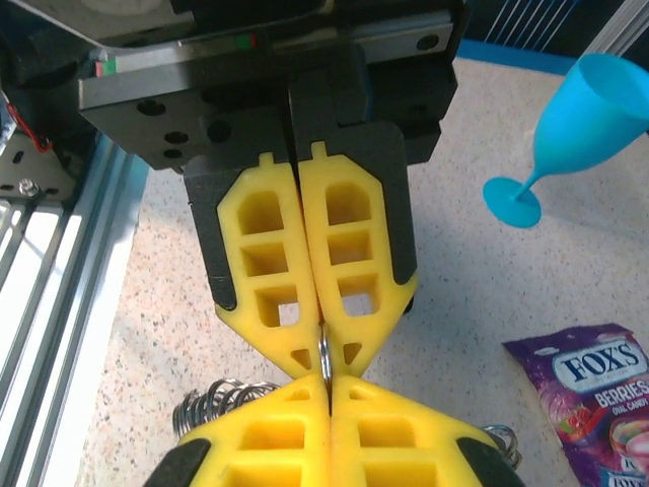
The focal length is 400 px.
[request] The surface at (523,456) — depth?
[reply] The surface at (523,456) sits about 319 millimetres away.
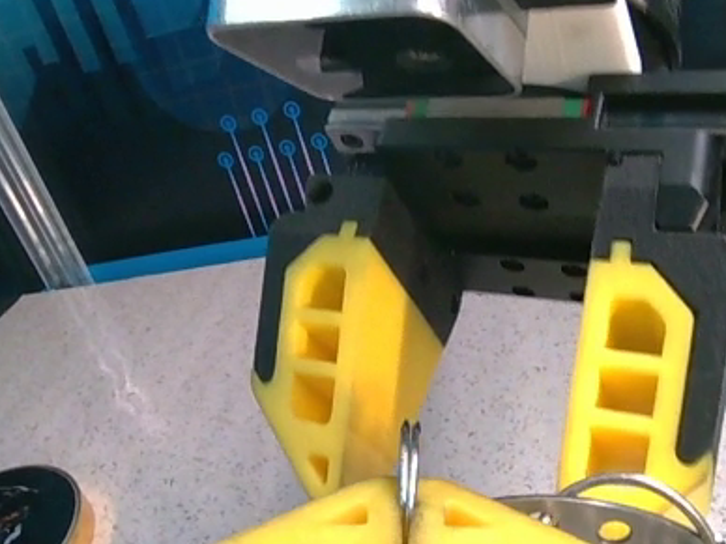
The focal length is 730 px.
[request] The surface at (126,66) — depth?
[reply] The surface at (126,66) sits about 767 millimetres away.
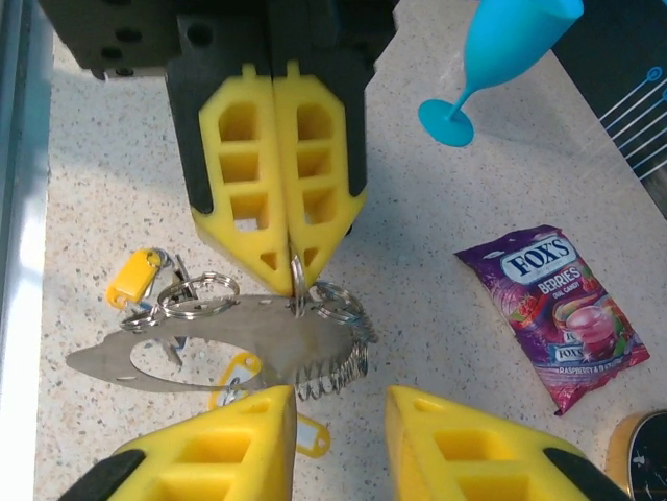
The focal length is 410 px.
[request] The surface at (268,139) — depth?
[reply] The surface at (268,139) sits about 108 millimetres away.
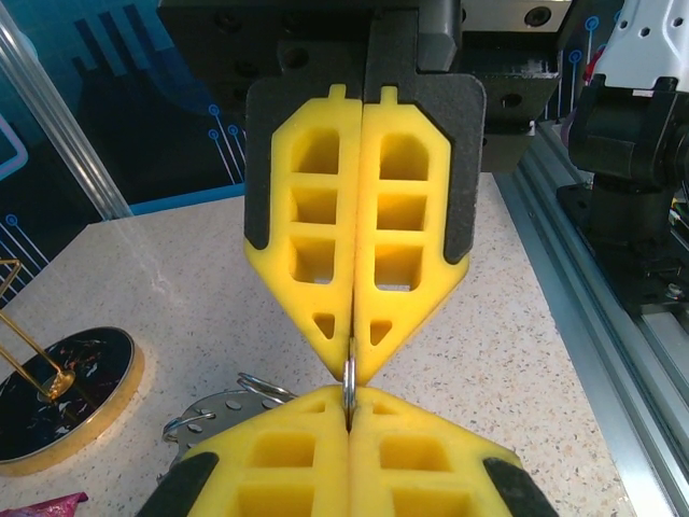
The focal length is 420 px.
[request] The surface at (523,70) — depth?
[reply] The surface at (523,70) sits about 111 millimetres away.
